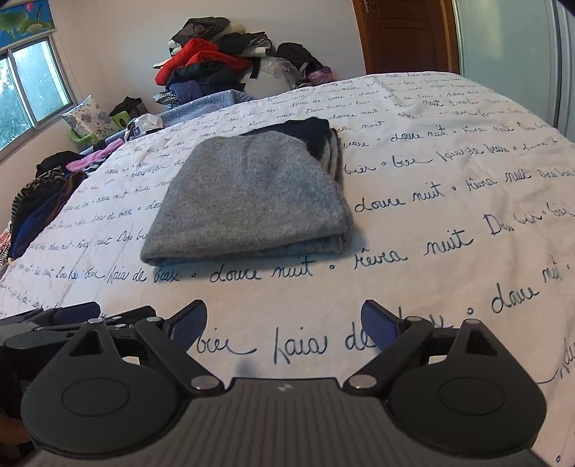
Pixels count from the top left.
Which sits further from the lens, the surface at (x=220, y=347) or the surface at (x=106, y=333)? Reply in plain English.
The more distant is the surface at (x=220, y=347).
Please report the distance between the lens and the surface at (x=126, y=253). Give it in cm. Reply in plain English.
Roughly 30.7 cm from the viewpoint.
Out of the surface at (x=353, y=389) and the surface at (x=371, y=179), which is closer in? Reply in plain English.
Looks like the surface at (x=353, y=389).
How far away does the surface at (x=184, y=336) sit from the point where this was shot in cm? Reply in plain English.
Maybe 10.9 cm.
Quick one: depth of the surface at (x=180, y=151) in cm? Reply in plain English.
Estimated at 51.9 cm.
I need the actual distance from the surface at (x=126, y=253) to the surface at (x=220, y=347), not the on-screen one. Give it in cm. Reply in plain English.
21.0 cm
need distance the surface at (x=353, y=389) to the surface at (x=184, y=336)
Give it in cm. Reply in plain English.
Estimated: 8.3 cm.
